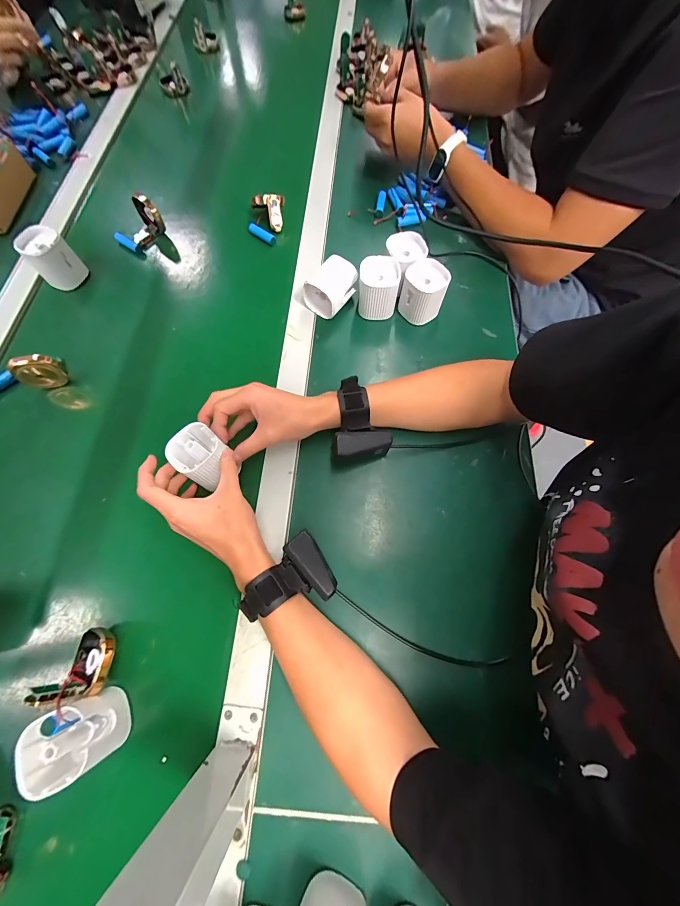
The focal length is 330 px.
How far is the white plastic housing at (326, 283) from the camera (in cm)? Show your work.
Endpoints: (352, 264), (310, 310)
True span ≈ 9.2 cm
Apparent span = √((352 − 310)² + (310 − 264)²) = 62 px
Depth = focal length × true span / apparent span = 330 × 9.2 / 62 = 49.0 cm
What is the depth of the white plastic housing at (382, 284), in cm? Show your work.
Endpoints: (380, 255), (378, 321)
True span ≈ 9.5 cm
Apparent span = √((380 − 378)² + (321 − 255)²) = 66 px
Depth = focal length × true span / apparent span = 330 × 9.5 / 66 = 47.5 cm
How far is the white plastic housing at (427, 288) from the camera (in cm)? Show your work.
Endpoints: (434, 259), (411, 324)
True span ≈ 9.9 cm
Apparent span = √((434 − 411)² + (324 − 259)²) = 69 px
Depth = focal length × true span / apparent span = 330 × 9.9 / 69 = 47.3 cm
